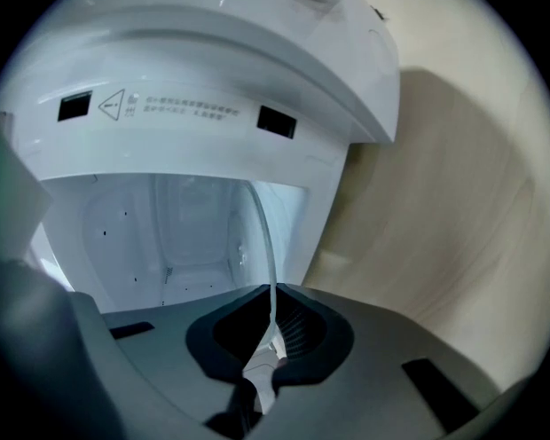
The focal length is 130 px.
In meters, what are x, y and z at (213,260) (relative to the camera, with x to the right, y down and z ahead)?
(-0.173, 0.113, 0.348)

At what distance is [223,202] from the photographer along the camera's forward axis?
0.306 meters

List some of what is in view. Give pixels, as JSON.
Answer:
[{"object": "clear glass turntable plate", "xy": [263, 233]}]

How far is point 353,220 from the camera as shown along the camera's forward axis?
0.362 ft

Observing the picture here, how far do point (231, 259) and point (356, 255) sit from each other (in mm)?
263

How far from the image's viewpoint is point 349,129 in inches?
2.59

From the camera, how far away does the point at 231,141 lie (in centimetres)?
5.5

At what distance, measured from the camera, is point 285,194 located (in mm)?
117

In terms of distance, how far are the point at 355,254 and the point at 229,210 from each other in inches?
10.90

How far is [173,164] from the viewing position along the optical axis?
0.047 meters

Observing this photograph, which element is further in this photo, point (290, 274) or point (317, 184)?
point (290, 274)

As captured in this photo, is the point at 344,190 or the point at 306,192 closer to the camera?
the point at 306,192

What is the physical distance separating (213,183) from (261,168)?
0.821 ft

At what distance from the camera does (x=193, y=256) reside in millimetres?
321

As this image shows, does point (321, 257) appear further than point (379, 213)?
Yes

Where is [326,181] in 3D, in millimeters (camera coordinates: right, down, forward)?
(38, -29, 94)

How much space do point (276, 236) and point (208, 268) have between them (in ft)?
0.989

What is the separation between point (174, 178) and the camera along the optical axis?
237mm
